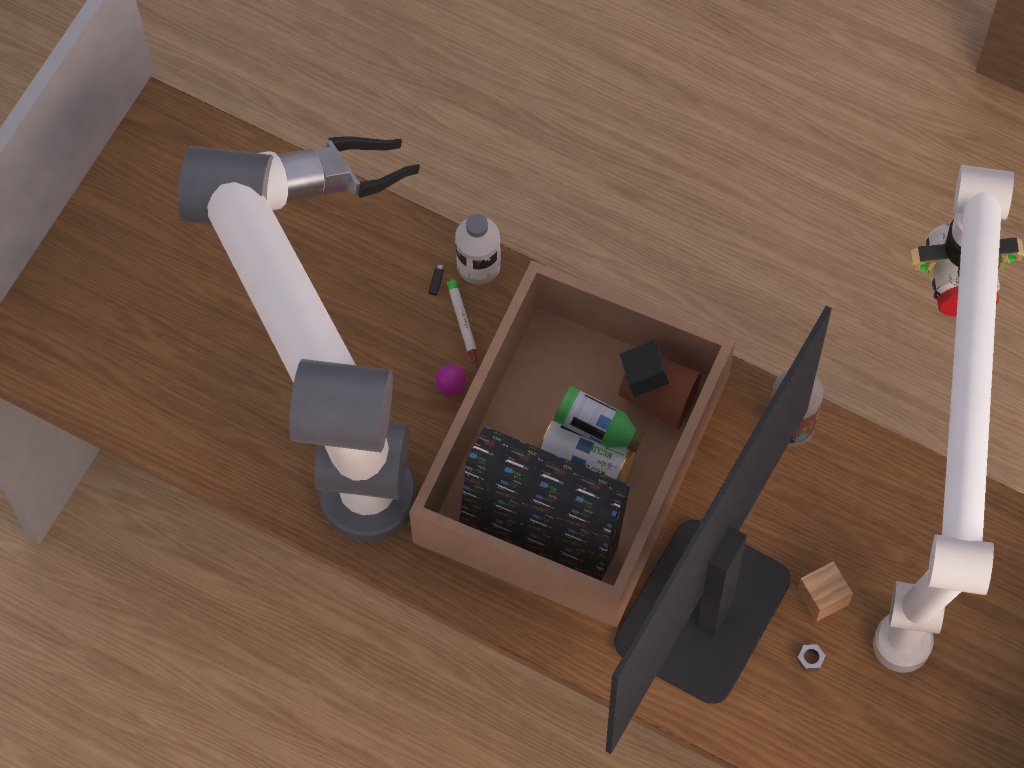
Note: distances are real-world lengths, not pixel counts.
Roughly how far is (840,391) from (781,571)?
93.3 cm

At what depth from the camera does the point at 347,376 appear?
325.1 centimetres

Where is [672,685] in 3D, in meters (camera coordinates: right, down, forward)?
(0.213, 0.400, 3.608)

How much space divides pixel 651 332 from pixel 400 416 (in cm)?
36.5

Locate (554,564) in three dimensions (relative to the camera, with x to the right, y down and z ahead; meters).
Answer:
(0.055, 0.235, 3.548)

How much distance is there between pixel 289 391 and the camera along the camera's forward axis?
377.6 cm

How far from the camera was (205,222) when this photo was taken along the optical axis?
11.696 feet

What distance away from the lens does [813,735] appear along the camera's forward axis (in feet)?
11.744

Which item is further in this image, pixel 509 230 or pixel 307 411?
pixel 509 230

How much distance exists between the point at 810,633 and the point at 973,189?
2.233 feet

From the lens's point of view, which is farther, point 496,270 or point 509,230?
point 509,230

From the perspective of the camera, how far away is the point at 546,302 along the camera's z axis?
3.788 meters

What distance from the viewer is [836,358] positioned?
4562mm

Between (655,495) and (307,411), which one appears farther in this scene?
(655,495)

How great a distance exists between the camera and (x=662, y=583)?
365.2cm

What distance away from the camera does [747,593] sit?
364.6cm

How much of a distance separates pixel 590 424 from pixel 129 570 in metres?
1.108
